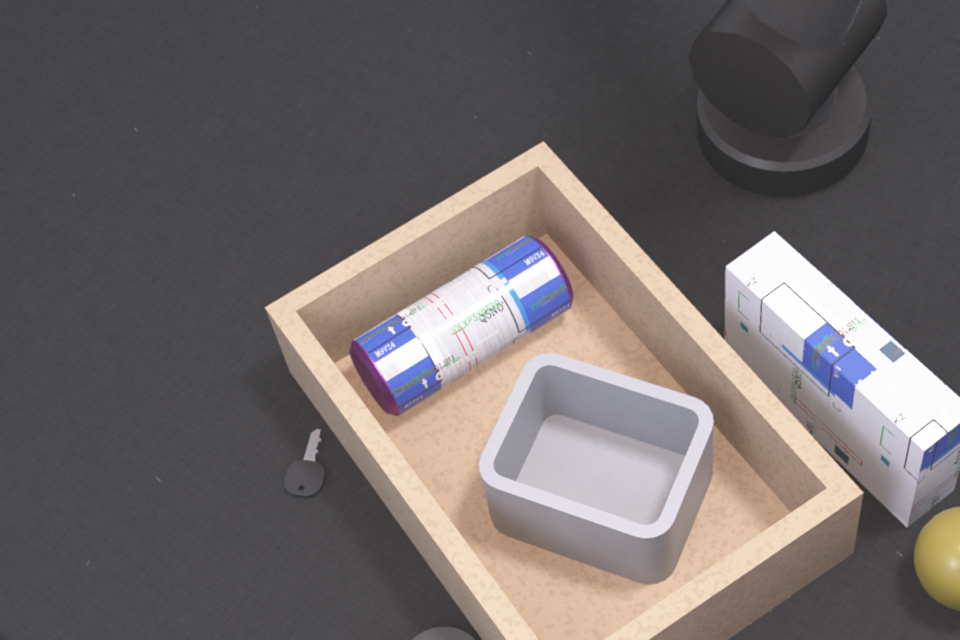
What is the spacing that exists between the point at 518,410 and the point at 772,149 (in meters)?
0.254

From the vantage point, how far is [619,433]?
1039mm

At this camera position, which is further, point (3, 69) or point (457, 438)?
point (3, 69)

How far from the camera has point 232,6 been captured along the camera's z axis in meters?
1.270

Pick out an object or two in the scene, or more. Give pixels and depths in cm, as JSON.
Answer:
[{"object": "key", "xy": [306, 472], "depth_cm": 105.2}, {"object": "can", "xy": [461, 325], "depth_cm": 103.8}]

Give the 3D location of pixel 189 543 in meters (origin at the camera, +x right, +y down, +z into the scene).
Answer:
(-0.173, 0.133, 1.039)

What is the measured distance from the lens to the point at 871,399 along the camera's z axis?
935mm

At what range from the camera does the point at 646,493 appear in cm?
101.7

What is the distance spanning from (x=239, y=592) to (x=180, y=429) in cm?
12.0

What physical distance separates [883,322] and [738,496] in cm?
15.0

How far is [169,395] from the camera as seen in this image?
3.597ft

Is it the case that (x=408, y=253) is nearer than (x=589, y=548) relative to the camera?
No

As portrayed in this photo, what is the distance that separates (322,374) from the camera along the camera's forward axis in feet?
3.293

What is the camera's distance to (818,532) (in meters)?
0.931

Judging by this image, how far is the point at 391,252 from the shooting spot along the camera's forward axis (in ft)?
3.427

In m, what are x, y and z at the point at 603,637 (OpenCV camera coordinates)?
(0.069, 0.177, 0.976)

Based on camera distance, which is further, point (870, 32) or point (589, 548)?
point (870, 32)

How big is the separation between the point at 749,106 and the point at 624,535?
11.51 inches
